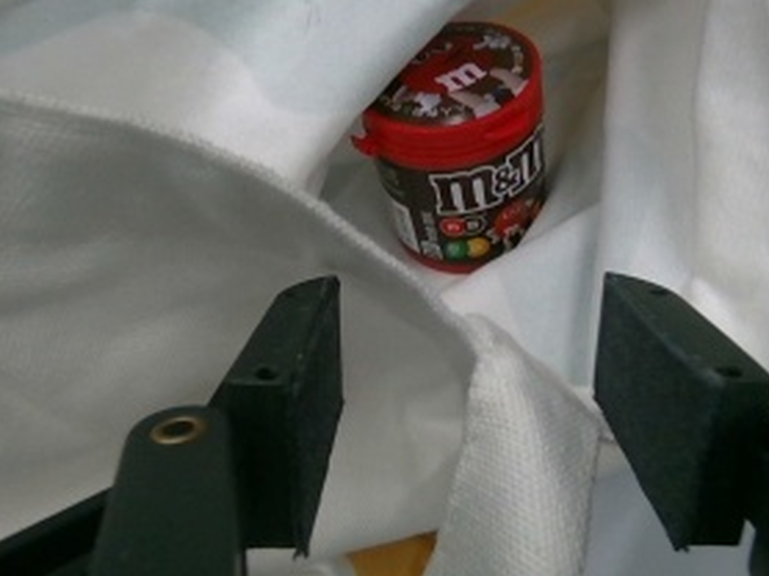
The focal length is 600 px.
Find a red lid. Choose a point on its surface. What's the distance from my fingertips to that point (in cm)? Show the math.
Where the fingertips would meet: pixel (461, 328), depth ≈ 11.4 cm
Red lid: pixel (460, 150), depth ≈ 19.2 cm
Forward = object depth − fingertip depth = 19.2 − 11.4 = 7.8 cm
Right of the fingertips ≈ 0.7 cm
Down from the fingertips ≈ -5.1 cm
Total distance = √(forward² + right² + down²) = √(7.8² + 0.7² + (-5.1)²) = 9.3 cm
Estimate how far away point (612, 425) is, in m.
0.097
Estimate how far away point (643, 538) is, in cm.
17.2
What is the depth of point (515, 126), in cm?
19.3
